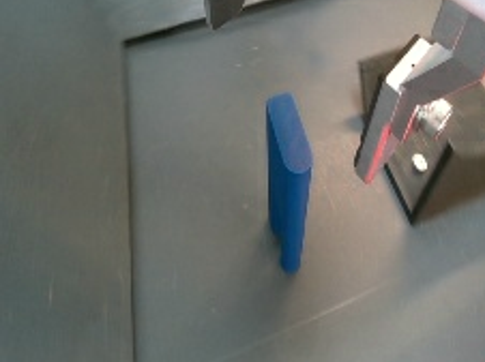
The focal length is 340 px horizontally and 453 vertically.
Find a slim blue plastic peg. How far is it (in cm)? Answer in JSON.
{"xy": [288, 151], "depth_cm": 16.7}
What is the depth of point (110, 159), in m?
0.266
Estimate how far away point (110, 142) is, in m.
0.273
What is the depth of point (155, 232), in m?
0.258
